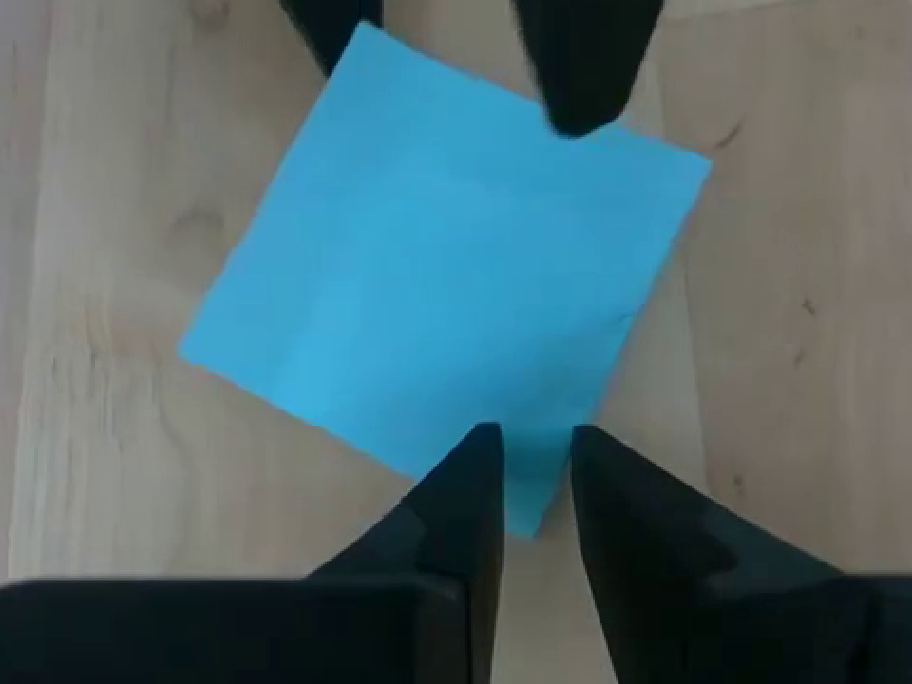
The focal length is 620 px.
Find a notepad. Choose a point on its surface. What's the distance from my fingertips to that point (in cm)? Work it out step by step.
Where the fingertips would meet: at (540, 455), depth ≈ 11.0 cm
Notepad: at (426, 297), depth ≈ 10.9 cm
Ahead = object depth − fingertip depth = 10.9 − 11.0 = -0.1 cm
Right of the fingertips ≈ -2.0 cm
Down from the fingertips ≈ -2.8 cm
Straight-line distance = √(ahead² + right² + down²) = √((-0.1)² + (-2.0)² + (-2.8)²) = 3.4 cm
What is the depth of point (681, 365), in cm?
10.8
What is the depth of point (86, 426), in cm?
12.5
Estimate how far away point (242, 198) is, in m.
0.128
